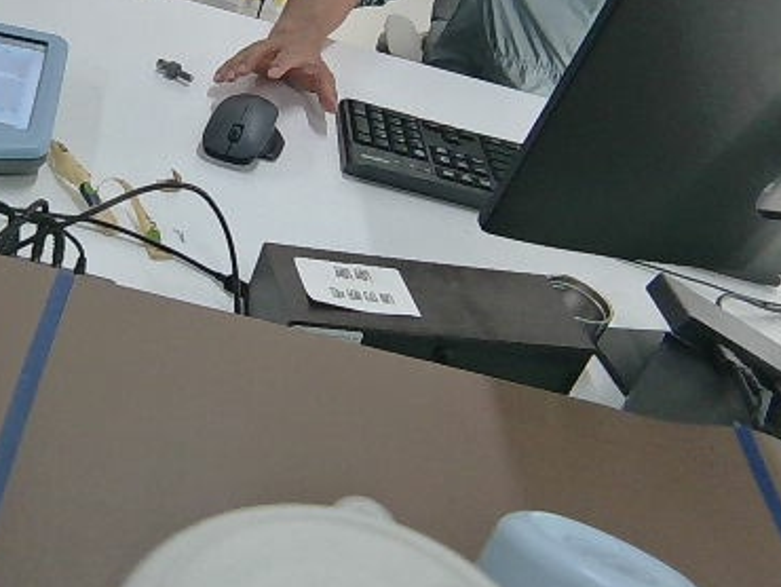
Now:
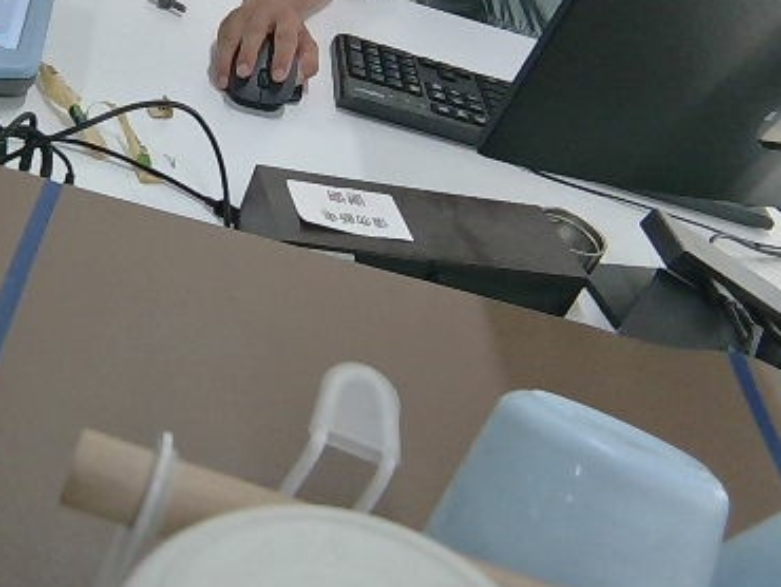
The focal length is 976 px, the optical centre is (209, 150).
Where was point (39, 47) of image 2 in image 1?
[49, 125]
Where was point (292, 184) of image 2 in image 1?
[300, 262]
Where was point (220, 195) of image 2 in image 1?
[229, 270]
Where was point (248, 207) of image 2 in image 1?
[256, 283]
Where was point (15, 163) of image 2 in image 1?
[28, 250]
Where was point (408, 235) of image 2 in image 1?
[415, 310]
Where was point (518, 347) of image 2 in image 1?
[525, 428]
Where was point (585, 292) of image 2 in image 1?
[593, 360]
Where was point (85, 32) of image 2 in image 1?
[94, 106]
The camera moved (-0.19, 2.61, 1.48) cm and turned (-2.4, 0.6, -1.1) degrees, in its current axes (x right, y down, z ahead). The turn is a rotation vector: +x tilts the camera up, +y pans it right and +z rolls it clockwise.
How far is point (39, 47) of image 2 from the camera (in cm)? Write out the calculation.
Match in image 1: (49, 125)
Lens distortion: small
Without the rotation = (49, 125) rotated by (2.4, -0.6, 1.1) degrees = (39, 81)
Shift in y = 81 - 47 = 34 px
Pixels from centre = 81 - 150 = -69 px
Depth = (focal length · move down - pixels from centre · move ahead) / shift = (976 · 2.61 - (-69) · 1.48) / 34 = (2547.36 - (-102.12)) / 34 = 2649.48 / 34 = 77.9 cm
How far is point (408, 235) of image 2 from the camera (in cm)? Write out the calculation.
Match in image 1: (415, 310)
Lens distortion: small
Without the rotation = (415, 310) rotated by (2.4, -0.6, 1.1) degrees = (400, 272)
Shift in y = 272 - 235 = 37 px
Pixels from centre = 272 - 150 = 122 px
Depth = (focal length · move down - pixels from centre · move ahead) / shift = (976 · 2.61 - 122 · 1.48) / 37 = (2547.36 - 180.56) / 37 = 2366.8 / 37 = 64.0 cm
